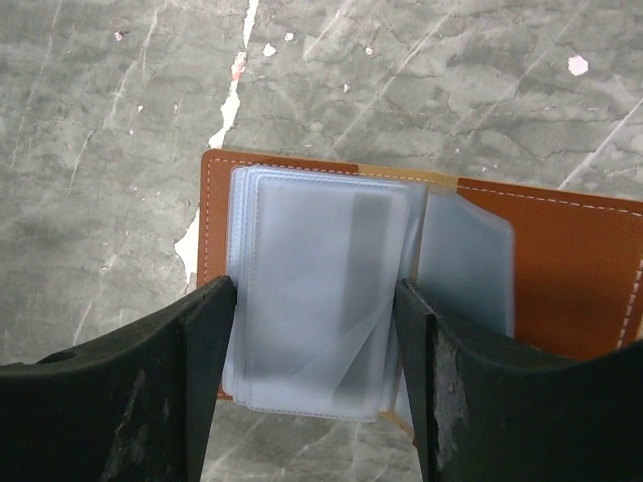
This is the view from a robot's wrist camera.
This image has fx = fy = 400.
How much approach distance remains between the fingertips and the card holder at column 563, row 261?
7mm
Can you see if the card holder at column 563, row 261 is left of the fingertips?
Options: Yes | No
No
